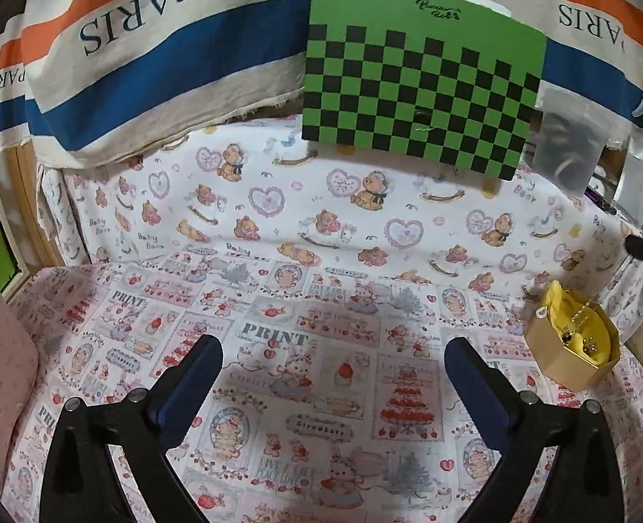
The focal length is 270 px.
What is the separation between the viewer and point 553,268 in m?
0.234

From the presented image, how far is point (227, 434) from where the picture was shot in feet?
0.476

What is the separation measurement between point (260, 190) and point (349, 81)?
0.425 feet

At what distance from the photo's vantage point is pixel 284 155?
22.0cm

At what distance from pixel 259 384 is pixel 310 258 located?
0.149 meters

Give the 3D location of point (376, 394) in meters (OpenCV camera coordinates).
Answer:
(0.040, 0.098, 0.179)

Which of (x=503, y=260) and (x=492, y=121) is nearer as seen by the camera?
(x=492, y=121)

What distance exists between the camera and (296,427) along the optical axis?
15.4 cm

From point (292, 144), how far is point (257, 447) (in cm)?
23.2

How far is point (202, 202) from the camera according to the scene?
267 mm

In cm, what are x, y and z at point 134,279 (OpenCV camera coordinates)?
(-21.7, 2.1, 25.8)

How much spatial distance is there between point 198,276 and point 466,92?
11.64 inches

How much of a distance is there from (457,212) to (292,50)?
0.218 meters

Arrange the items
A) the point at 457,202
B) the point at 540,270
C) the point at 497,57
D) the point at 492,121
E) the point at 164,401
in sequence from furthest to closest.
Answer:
the point at 540,270 > the point at 457,202 > the point at 492,121 > the point at 497,57 > the point at 164,401

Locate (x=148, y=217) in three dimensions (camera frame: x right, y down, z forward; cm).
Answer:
(-21.4, -5.4, 28.0)

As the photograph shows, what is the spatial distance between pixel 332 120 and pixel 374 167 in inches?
2.23

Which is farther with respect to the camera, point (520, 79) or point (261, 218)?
point (261, 218)

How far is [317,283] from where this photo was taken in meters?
0.268

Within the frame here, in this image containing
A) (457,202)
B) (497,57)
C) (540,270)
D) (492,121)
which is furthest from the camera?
(540,270)

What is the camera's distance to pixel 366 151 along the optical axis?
207 mm

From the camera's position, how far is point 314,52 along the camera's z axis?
0.146 m

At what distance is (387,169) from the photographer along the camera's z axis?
0.697ft

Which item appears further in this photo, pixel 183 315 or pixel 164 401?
pixel 183 315
